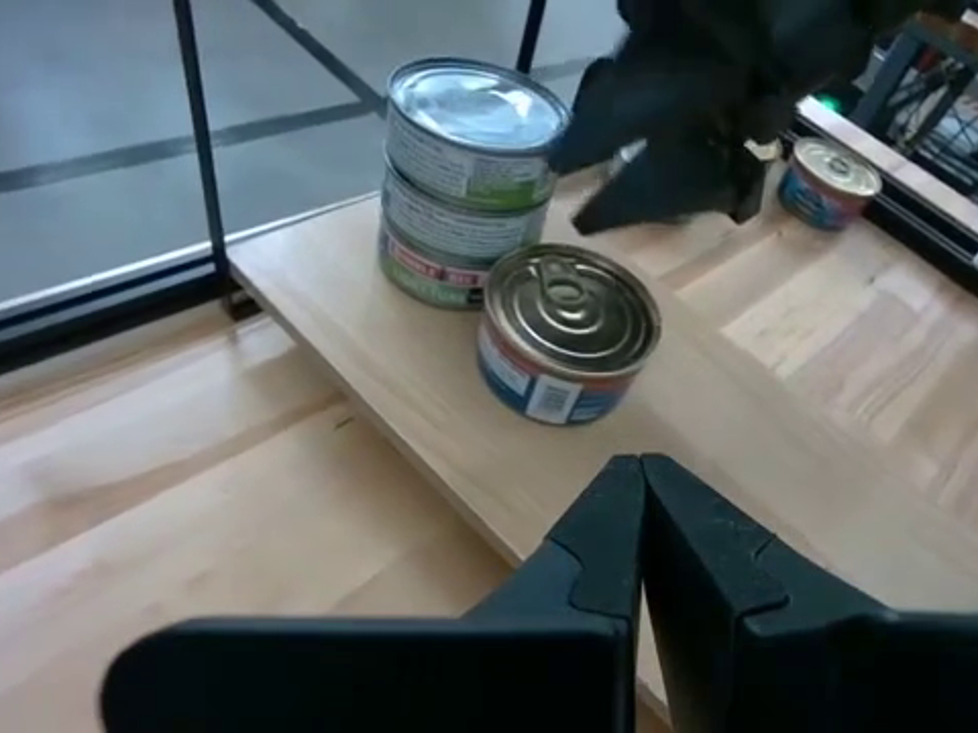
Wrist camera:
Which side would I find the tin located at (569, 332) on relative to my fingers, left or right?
left
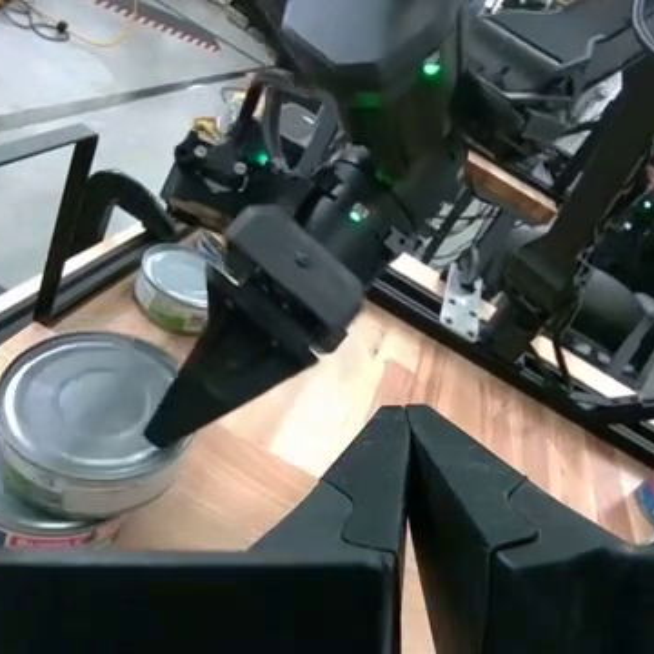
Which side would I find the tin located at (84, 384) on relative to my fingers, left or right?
left
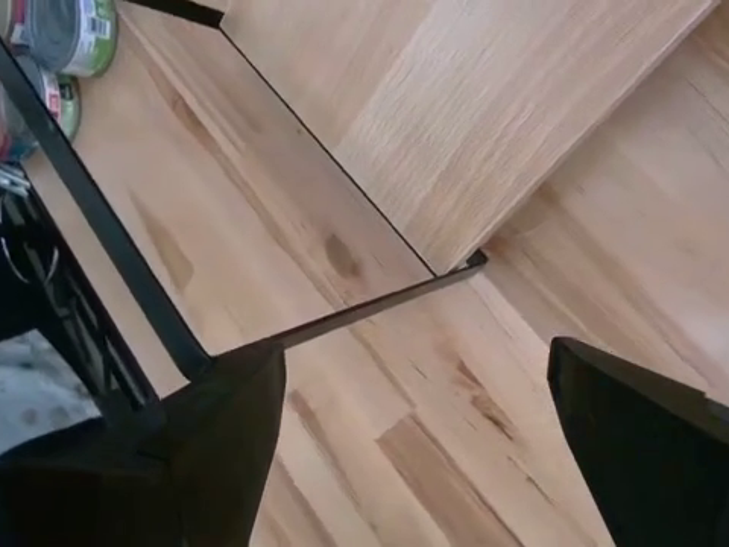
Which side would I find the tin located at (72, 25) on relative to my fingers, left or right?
left
